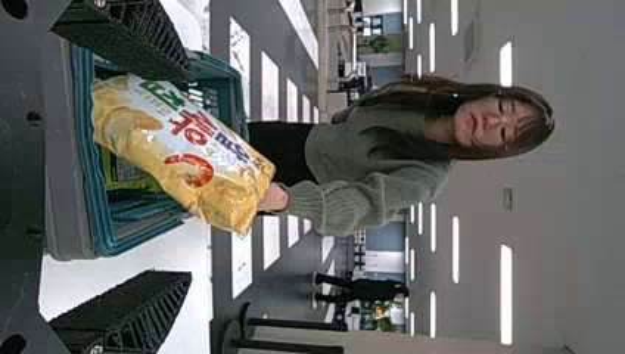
<question>How far away does the spot at 438,236 sit from the point where this was shot?</question>
<answer>778cm</answer>
<question>Let me know the depth of the spot at 72,208.</question>
<answer>23cm</answer>
<question>I need to know if the spot at 507,245 is closer than 300cm to the camera.</question>
<answer>No</answer>
<question>From where this photo was taken, how far away is the spot at 273,244?</question>
<answer>360cm</answer>
<question>The spot at 440,266: less than 490cm from camera?</question>
<answer>No</answer>
<question>Need depth of the spot at 605,191 from the camera.</question>
<answer>223cm</answer>
